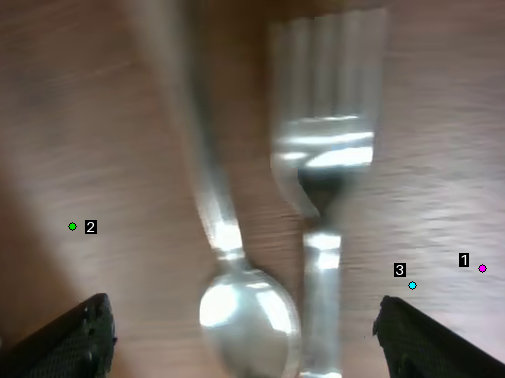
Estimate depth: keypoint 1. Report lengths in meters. 0.139 m
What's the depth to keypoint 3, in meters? 0.147 m
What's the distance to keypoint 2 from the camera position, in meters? 0.147 m
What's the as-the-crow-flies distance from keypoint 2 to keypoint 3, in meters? 0.149 m
